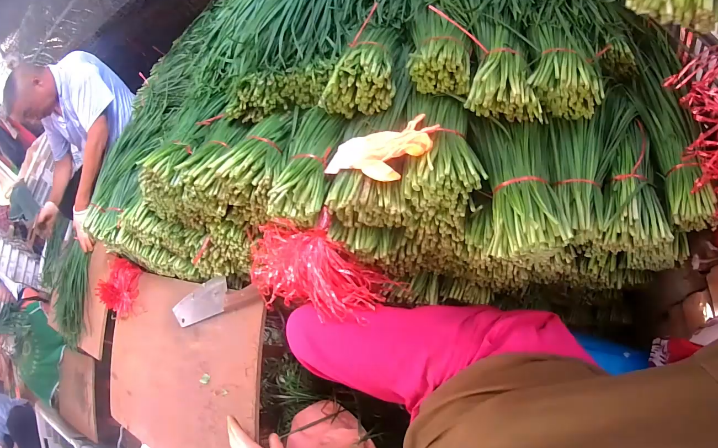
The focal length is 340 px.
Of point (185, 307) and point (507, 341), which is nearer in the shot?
point (507, 341)

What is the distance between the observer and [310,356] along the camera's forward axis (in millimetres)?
512

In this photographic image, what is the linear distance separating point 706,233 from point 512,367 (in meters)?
0.442

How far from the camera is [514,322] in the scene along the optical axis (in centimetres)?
45.4

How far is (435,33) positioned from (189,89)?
68.9 centimetres

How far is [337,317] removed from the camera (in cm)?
49.4

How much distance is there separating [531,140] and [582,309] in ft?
1.708

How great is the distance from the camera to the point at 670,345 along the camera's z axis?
0.366m

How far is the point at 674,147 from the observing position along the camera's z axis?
33.1cm

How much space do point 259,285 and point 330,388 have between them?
39.8cm

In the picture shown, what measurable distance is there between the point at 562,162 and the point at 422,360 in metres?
0.356

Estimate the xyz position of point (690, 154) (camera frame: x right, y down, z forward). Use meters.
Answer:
(0.469, -0.095, 0.305)

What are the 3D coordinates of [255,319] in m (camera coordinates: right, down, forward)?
(-0.207, 0.184, 0.626)

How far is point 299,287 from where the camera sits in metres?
0.525

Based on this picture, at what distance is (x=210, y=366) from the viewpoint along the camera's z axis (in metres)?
0.617

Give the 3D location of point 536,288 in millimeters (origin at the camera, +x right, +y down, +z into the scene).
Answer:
(393, 155, 683)

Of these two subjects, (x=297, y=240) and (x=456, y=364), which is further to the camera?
(x=297, y=240)

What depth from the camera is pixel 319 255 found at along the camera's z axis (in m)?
0.494

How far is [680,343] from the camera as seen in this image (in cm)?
34.3

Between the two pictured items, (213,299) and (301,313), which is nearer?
(301,313)

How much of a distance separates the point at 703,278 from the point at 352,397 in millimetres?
809
